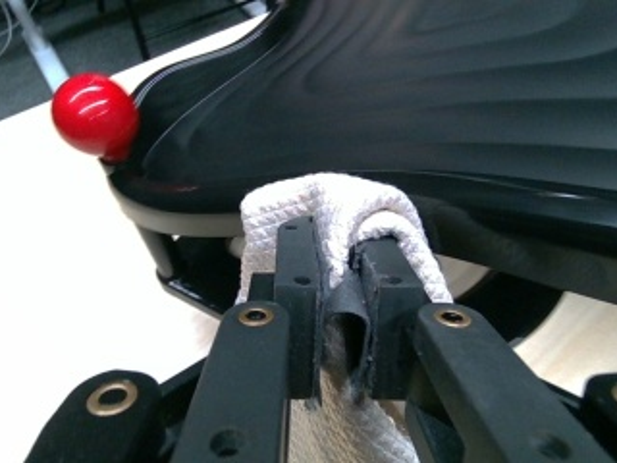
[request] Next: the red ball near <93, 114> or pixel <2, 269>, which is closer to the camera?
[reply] the red ball near <93, 114>
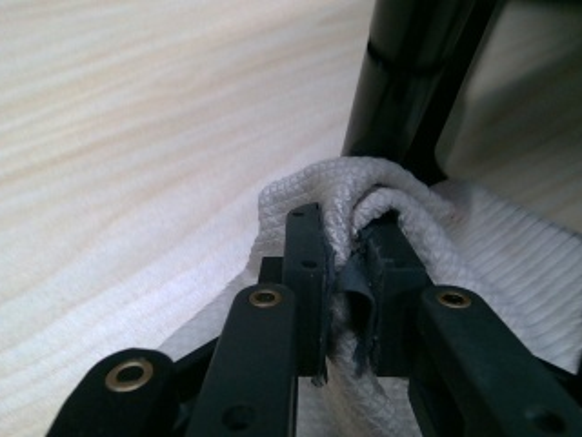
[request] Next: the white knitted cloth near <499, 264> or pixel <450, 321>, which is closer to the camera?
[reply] pixel <450, 321>
